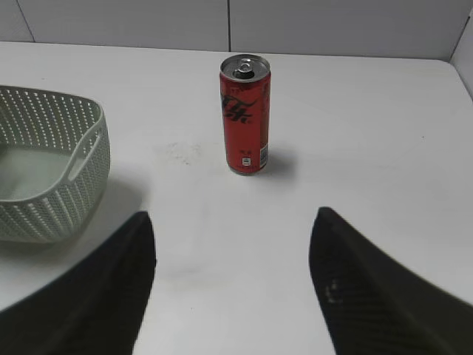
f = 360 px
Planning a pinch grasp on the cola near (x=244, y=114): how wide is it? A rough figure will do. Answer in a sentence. The real-world width of the cola near (x=244, y=114) is close to 52 mm.
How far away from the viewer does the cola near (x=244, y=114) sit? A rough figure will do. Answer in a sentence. Along the camera's viewing axis, the cola near (x=244, y=114) is 385 mm out.
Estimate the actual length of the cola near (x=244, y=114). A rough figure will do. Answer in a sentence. Judging from the image, the cola near (x=244, y=114) is about 145 mm long.
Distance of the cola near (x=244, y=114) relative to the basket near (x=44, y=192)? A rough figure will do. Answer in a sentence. A straight line from the basket near (x=44, y=192) to the cola near (x=244, y=114) would be 201 mm long.
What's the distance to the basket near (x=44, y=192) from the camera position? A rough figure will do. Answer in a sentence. From the lens, the basket near (x=44, y=192) is about 297 mm away.
